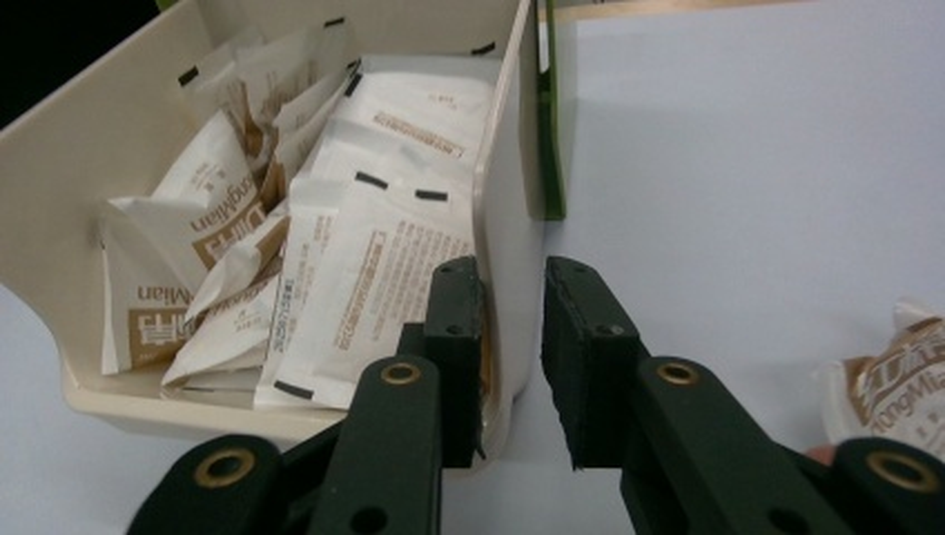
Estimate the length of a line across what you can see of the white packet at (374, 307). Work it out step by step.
Real size ≈ 6.8 cm
Edge pixels: (337, 405), (420, 191)
Size in the image = √((420 - 337)² + (405 - 191)²) = 230 px
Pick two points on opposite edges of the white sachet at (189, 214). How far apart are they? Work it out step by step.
Real size ≈ 4.4 cm
Edge pixels: (153, 246), (246, 166)
Size in the image = √((246 - 153)² + (246 - 166)²) = 123 px
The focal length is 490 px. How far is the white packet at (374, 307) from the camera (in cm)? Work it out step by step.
Depth = focal length · real size / size in the image = 490 · 6.8 / 230 = 14.5 cm
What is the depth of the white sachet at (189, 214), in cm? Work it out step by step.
Depth = focal length · real size / size in the image = 490 · 4.4 / 123 = 17.5 cm
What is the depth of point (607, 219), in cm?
22.8
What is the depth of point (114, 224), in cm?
15.0
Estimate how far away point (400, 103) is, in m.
0.172
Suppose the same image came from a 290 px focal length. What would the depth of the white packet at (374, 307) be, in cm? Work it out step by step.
Depth = focal length · real size / size in the image = 290 · 6.8 / 230 = 8.6 cm
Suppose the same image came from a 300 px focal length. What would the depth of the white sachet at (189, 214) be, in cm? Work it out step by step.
Depth = focal length · real size / size in the image = 300 · 4.4 / 123 = 10.7 cm
